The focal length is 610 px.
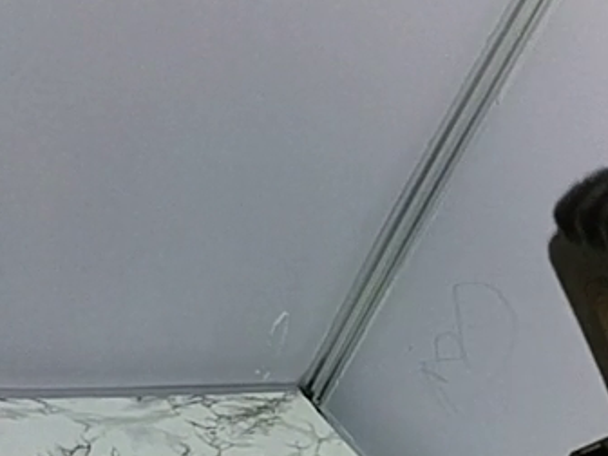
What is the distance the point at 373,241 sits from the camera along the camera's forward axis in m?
0.771

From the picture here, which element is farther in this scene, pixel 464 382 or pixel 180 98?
pixel 464 382

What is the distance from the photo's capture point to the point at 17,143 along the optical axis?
0.465m

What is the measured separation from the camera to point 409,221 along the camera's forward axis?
2.488 feet

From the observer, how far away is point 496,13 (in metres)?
0.696

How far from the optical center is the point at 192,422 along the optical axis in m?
0.609

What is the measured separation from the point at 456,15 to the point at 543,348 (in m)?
0.389

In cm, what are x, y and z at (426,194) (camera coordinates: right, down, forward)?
(15.1, -4.3, 75.0)

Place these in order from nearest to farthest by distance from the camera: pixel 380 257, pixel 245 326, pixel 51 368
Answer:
1. pixel 51 368
2. pixel 245 326
3. pixel 380 257

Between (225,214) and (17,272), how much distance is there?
215 millimetres

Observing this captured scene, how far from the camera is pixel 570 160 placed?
629 mm

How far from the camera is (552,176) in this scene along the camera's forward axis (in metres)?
0.643

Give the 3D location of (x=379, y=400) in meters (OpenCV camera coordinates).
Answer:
(0.095, 0.222, 0.763)

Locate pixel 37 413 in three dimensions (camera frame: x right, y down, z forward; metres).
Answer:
(-0.253, 0.162, 0.517)

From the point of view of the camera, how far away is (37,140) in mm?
473

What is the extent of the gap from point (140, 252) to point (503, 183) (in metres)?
0.412

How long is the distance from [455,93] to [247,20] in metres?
0.303

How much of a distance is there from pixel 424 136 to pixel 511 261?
18.7 cm

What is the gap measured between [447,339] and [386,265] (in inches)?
5.00

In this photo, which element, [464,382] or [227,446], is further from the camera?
[464,382]

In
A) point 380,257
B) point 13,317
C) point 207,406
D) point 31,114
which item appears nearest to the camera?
point 31,114

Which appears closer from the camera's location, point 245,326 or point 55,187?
point 55,187

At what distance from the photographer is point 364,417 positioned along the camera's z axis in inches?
30.54
